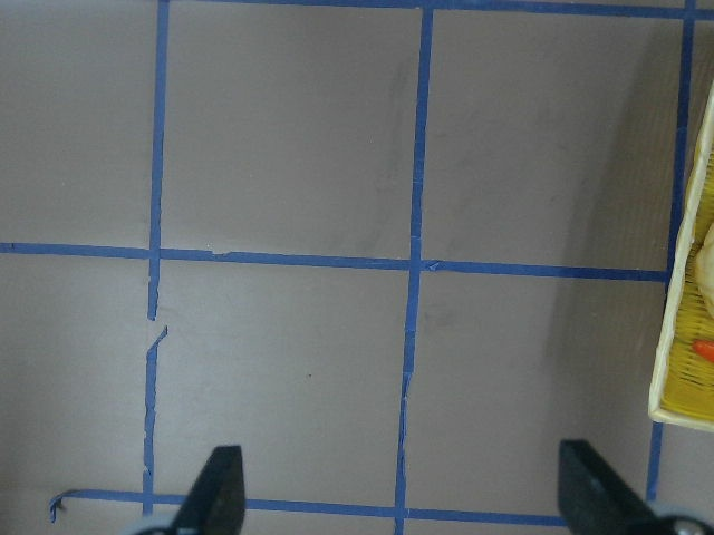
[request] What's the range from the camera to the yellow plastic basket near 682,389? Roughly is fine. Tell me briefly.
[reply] From the lens, the yellow plastic basket near 682,389 is about 46 centimetres away.
